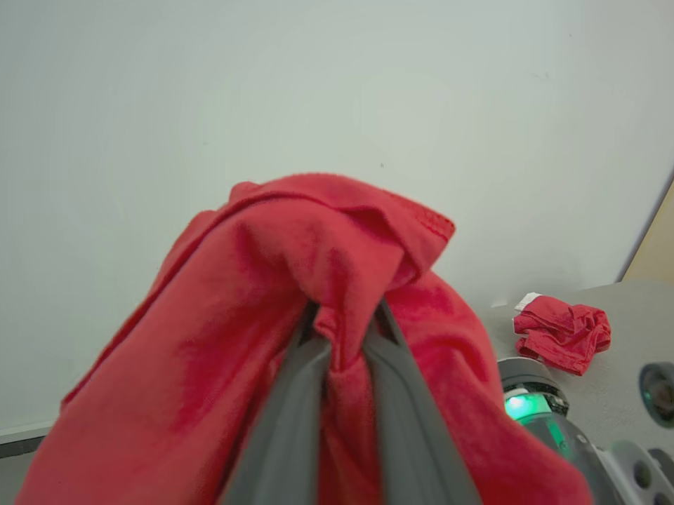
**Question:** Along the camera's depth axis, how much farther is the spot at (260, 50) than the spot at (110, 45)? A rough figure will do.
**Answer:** Around 0.09 m.

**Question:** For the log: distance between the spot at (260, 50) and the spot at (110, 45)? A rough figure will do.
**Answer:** Around 0.22 m.

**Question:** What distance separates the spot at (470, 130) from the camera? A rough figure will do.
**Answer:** Around 0.82 m.

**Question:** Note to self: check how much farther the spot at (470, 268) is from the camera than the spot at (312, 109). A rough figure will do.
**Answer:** Around 0.36 m.

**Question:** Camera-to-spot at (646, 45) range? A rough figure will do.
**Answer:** Around 0.98 m.

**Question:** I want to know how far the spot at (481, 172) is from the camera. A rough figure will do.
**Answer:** Around 0.89 m.

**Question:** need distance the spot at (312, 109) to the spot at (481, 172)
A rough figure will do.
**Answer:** Around 0.49 m.

